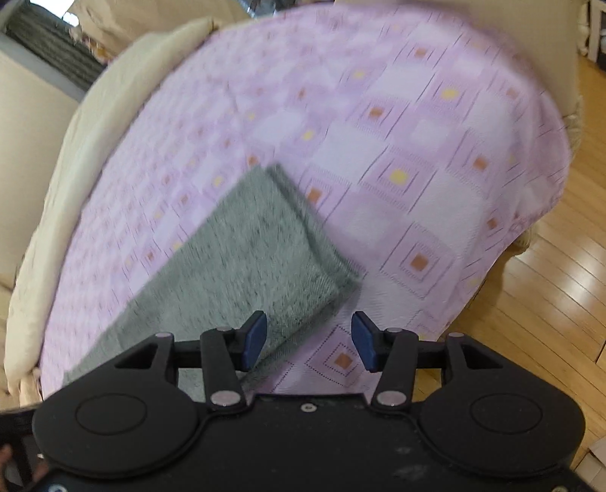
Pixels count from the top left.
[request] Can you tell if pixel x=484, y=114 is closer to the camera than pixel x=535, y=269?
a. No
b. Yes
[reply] b
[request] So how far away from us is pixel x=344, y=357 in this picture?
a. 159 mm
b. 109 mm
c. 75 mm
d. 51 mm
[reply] a
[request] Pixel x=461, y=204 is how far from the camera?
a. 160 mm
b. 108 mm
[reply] a
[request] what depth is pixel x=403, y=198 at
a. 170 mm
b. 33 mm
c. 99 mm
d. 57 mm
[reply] a
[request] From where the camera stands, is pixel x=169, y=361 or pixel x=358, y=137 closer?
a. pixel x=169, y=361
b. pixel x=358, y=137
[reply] a
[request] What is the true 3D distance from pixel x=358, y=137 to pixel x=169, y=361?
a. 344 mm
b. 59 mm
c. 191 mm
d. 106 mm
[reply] c
